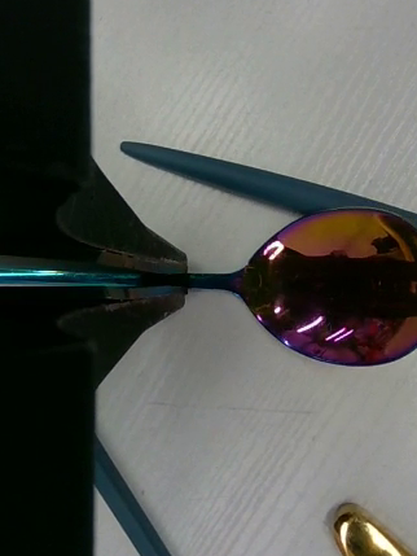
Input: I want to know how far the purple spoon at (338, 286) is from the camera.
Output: Approximately 12.1 centimeters
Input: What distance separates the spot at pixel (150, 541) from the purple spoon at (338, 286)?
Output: Approximately 9.3 centimeters
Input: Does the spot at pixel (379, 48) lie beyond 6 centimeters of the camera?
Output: Yes
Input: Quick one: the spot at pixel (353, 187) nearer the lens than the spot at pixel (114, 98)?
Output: Yes
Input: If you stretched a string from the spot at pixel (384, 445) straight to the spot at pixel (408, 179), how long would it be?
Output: Approximately 7.1 centimeters
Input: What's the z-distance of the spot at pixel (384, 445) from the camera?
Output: Approximately 13.2 centimeters
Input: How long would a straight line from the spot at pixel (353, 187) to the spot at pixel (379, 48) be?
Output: Approximately 3.9 centimeters
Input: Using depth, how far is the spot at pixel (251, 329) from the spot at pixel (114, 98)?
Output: Approximately 8.3 centimeters
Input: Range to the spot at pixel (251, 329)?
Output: Approximately 14.4 centimeters
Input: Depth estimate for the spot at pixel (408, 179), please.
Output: Approximately 13.3 centimeters
